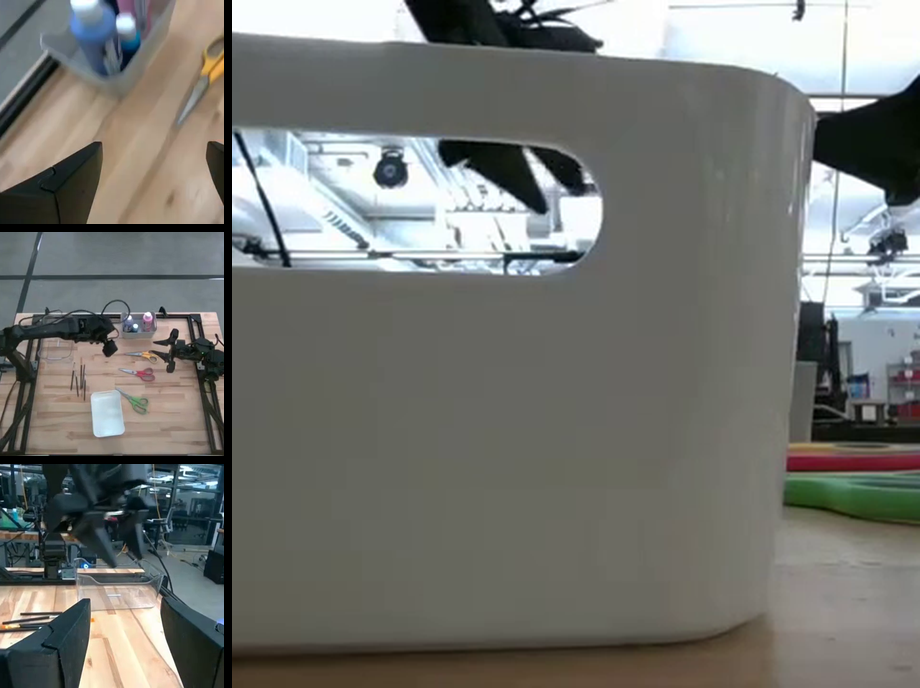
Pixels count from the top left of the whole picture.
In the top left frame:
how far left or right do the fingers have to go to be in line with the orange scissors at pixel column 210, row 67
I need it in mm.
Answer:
111 mm to the right
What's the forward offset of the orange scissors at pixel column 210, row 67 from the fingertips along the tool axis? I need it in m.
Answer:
0.25 m
